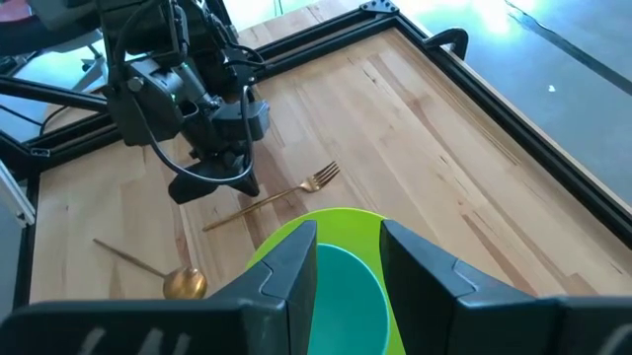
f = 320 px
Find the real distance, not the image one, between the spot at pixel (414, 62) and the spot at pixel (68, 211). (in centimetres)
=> I'd say 65.0 cm.
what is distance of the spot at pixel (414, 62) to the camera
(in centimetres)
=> I'd say 59.3 cm.
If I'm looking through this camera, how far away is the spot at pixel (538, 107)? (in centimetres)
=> About 161.2 cm from the camera.
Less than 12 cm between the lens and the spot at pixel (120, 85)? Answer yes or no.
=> No.
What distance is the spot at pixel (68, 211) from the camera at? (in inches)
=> That's 20.5 in.
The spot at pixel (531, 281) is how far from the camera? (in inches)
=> That's 14.8 in.
